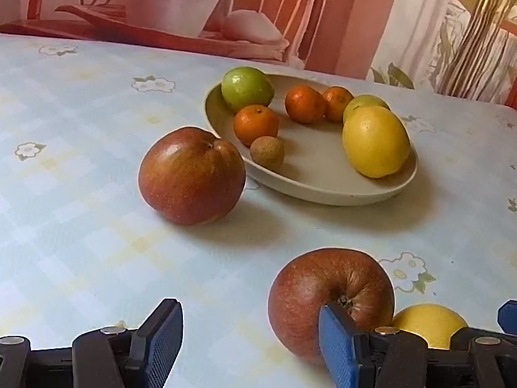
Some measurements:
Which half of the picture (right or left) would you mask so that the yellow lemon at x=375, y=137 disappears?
Right

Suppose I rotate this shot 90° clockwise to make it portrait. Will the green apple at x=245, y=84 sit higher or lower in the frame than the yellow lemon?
Higher

